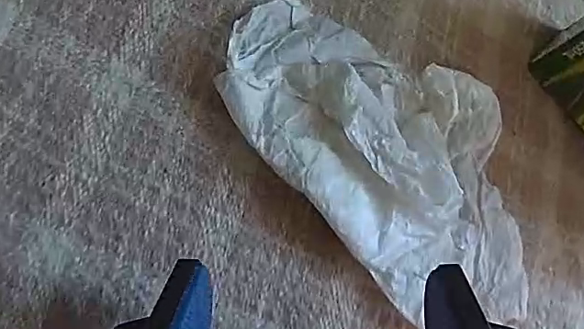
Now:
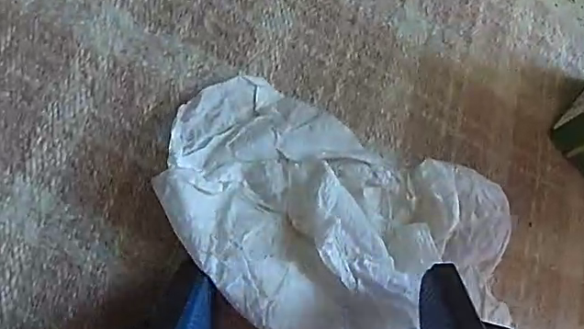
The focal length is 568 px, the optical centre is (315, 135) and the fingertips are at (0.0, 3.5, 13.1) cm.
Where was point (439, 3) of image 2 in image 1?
out of view
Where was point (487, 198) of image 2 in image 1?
[480, 95]
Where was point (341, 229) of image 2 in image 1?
[363, 115]
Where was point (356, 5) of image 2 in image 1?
out of view
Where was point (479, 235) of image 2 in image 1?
[475, 126]
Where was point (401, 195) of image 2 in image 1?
[411, 91]
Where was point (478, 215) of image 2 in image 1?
[474, 109]
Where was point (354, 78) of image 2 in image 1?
[374, 6]
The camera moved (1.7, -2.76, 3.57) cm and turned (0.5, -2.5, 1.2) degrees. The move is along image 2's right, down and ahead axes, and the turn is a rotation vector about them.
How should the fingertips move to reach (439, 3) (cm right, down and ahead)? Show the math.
Same point in image 1: out of view, so can't triangulate
Depth by eye ≈ 17.8 cm
Right of the camera ≈ 4.0 cm
Down from the camera ≈ -4.3 cm
Offset = (right, down, depth) − fingertips = (4.0, -4.3, 17.8) − (0.0, 3.5, 13.1) = (4.0, -7.8, 4.7) cm
Would the fingertips close on that exact spot? no
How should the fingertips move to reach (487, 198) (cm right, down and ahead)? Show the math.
Same point in image 1: (480, 95)
Lens distortion: small
Without the rotation = (480, 95) rotated by (-0.5, 2.5, -1.2) degrees = (506, 96)
Parallax in y = 96 − 198 = -102 px
Pixels from centre = 96 − 135 = -39 px
Depth = (focal length × move down − pixels from centre × move ahead) ÷ parallax = (568 × (-2.76) − (-39) × 3.57) ÷ (-102) = (-1567.68 − (-139.23)) ÷ (-102) = -1428.45 ÷ (-102) = 14.0 cm
Right of the camera ≈ 4.4 cm
Down from the camera ≈ 1.6 cm
Offset = (right, down, depth) − fingertips = (4.4, 1.6, 14.0) − (0.0, 3.5, 13.1) = (4.4, -1.9, 0.9) cm
Would the fingertips close on that exact spot? maybe
